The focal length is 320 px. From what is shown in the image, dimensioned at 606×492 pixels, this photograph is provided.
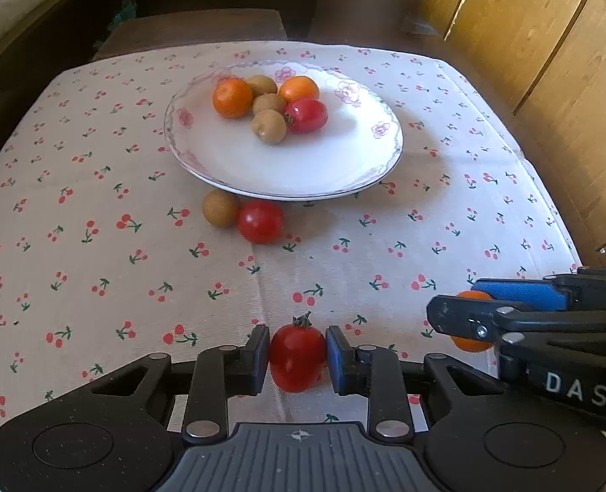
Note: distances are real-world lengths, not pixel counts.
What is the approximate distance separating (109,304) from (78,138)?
0.574 feet

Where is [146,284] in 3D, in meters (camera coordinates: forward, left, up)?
(0.178, 0.095, -0.023)

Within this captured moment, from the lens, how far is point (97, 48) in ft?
1.666

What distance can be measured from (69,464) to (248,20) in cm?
53.4

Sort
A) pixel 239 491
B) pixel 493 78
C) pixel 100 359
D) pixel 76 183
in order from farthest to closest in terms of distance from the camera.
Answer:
pixel 493 78
pixel 76 183
pixel 100 359
pixel 239 491

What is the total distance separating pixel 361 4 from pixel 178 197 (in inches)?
53.55

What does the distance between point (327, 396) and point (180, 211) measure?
0.499 ft

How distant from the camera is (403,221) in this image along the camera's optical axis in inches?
9.19

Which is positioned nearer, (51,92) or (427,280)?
(427,280)

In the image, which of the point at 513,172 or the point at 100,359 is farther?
the point at 513,172

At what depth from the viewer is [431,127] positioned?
12.04 inches

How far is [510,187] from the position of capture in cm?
27.8

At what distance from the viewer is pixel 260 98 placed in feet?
0.801

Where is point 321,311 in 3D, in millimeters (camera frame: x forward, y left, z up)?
(189, -11, -39)

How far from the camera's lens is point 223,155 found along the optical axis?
9.13 inches

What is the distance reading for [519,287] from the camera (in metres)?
0.136

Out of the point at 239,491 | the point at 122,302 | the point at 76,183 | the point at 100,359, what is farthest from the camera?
the point at 76,183

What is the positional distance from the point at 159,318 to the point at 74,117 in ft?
0.796

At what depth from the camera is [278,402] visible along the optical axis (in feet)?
0.515

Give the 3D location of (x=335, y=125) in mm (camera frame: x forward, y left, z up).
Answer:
(270, -29, 107)

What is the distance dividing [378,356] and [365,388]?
12 mm

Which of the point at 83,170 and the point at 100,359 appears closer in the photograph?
the point at 100,359

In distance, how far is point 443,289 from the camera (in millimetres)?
209
